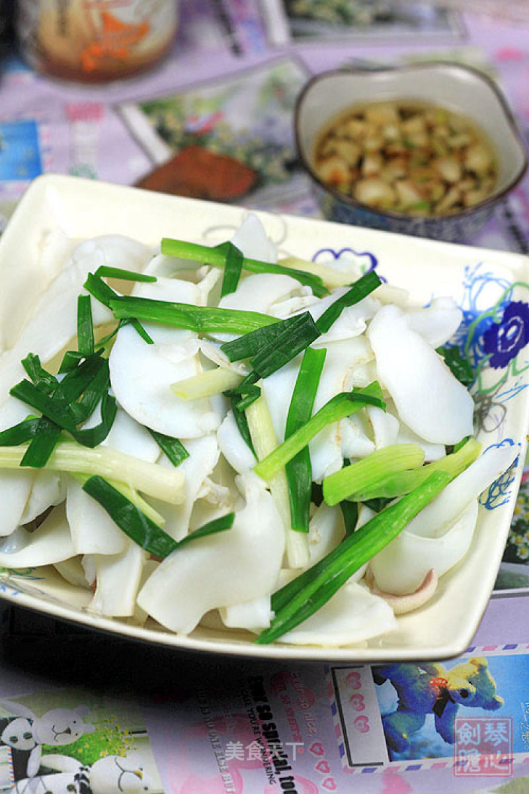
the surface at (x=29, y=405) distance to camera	383mm
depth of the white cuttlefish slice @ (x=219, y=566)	357mm
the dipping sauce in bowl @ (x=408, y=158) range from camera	591mm
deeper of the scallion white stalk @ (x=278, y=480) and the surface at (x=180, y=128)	The surface at (x=180, y=128)
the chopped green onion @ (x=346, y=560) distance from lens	366mm
